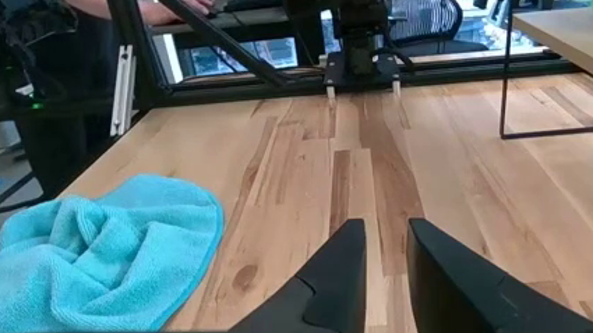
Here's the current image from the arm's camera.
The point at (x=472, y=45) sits 276.7cm from the camera.
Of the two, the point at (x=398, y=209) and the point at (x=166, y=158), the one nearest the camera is the point at (x=398, y=209).
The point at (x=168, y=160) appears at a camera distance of 60.1cm.
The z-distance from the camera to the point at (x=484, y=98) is 65.5cm.
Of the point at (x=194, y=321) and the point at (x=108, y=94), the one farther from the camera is the point at (x=108, y=94).
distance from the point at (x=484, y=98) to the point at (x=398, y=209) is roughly 32.8cm
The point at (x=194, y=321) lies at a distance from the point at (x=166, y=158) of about 31.3cm.
